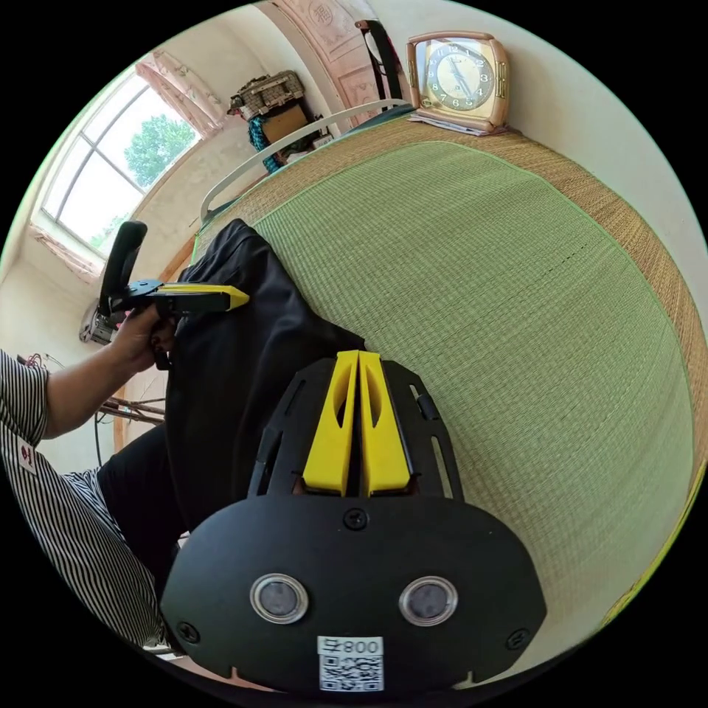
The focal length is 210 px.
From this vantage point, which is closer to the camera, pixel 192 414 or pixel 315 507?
pixel 315 507

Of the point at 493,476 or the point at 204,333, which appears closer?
the point at 493,476

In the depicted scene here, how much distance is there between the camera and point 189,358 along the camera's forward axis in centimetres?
27.2

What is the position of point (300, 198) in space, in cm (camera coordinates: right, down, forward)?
(-12.9, -36.6, 37.6)

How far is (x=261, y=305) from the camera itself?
0.875 feet

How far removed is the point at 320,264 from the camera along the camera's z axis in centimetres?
27.8

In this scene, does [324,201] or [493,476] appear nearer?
[493,476]

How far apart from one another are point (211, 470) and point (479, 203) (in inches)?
21.27

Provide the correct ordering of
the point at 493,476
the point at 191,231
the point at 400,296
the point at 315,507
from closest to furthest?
1. the point at 315,507
2. the point at 493,476
3. the point at 400,296
4. the point at 191,231

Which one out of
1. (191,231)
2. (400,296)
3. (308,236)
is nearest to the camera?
(400,296)

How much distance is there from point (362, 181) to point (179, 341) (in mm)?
471

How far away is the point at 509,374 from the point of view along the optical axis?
16.6 centimetres

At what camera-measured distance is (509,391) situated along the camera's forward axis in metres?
0.162

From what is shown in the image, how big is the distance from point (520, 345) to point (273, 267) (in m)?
0.332

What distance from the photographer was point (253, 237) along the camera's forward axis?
304mm

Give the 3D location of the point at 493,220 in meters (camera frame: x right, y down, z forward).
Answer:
(0.193, -0.198, 0.215)

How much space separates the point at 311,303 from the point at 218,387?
0.169 m

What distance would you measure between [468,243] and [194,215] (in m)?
3.365

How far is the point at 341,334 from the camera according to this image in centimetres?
20.9

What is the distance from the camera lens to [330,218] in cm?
31.4

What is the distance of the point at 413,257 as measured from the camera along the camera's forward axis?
0.236 metres

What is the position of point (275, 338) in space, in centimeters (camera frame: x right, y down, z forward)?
(-9.3, -2.5, 22.4)

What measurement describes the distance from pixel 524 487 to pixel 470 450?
69 mm
